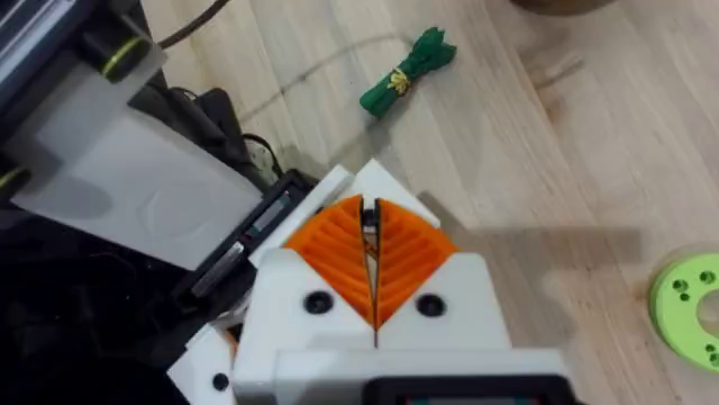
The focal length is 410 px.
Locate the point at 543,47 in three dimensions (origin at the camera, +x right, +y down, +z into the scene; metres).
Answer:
(0.162, -0.135, 0.372)

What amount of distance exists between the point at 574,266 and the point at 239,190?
0.288 meters

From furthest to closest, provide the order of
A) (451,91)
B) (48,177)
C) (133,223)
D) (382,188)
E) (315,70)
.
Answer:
(315,70) → (451,91) → (382,188) → (133,223) → (48,177)

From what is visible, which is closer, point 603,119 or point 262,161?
point 603,119

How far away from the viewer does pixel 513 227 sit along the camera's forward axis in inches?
14.46

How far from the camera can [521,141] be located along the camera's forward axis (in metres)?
0.371

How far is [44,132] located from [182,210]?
0.212 ft

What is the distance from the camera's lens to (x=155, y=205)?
0.627 ft

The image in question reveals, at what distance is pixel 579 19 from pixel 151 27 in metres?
0.470

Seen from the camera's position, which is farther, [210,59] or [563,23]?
[210,59]

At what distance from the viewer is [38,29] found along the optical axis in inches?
5.14

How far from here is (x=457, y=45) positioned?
15.49 inches

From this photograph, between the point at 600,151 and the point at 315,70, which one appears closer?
the point at 600,151

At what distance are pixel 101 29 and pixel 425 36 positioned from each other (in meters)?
0.295

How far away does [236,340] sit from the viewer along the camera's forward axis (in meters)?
0.250

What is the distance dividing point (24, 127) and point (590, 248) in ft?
1.248

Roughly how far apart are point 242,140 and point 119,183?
0.901 feet

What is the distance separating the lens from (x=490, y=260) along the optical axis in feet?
1.217

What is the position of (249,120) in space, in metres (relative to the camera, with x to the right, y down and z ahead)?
(-0.125, -0.083, 0.450)

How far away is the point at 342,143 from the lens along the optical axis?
1.372ft

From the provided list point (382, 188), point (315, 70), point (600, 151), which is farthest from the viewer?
point (315, 70)

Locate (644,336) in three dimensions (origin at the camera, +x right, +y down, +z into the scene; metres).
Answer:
(0.228, 0.115, 0.334)

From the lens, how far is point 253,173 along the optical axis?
0.256 meters
